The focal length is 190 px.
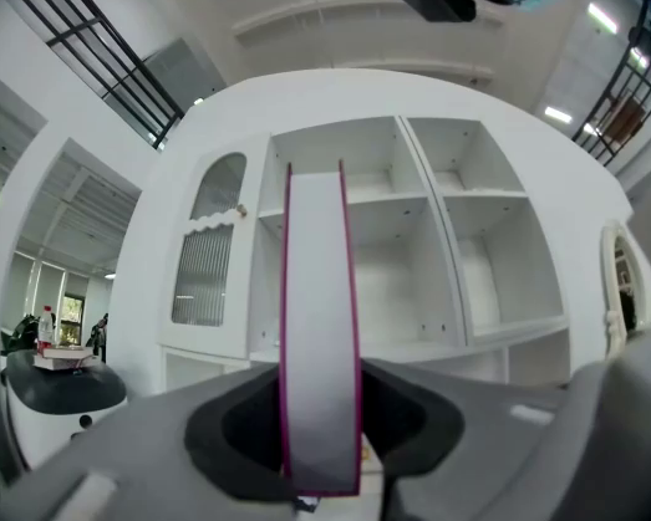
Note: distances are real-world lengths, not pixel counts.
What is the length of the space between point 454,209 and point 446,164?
0.355 m

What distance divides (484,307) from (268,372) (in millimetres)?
659

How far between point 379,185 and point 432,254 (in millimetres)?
391

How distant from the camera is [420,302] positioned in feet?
1.577

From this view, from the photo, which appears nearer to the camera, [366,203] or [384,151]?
[366,203]

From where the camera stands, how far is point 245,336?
32.4 cm

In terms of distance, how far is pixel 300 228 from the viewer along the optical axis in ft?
0.355

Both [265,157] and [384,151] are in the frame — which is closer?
[265,157]

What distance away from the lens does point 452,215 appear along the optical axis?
0.436m

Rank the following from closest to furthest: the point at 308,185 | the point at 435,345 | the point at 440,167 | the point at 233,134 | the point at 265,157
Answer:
the point at 308,185
the point at 435,345
the point at 265,157
the point at 440,167
the point at 233,134

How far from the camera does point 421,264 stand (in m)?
0.456

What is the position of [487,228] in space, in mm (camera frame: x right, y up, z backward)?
(504, 105, -487)

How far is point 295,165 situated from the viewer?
0.642 m

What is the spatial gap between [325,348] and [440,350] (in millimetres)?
303

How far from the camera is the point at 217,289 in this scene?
1.235ft

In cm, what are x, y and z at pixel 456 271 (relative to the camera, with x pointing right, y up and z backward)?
(24.4, -1.9, -31.5)

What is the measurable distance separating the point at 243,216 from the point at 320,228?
0.375 meters

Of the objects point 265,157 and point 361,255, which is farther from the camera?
point 361,255

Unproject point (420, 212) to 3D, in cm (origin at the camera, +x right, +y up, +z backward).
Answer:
(22.7, 11.7, -42.2)

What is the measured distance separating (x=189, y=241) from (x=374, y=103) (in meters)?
1.079

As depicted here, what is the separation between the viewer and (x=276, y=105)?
102.0 cm

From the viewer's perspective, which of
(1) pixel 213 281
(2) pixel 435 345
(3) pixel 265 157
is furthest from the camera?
(3) pixel 265 157

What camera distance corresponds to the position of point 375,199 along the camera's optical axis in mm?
392
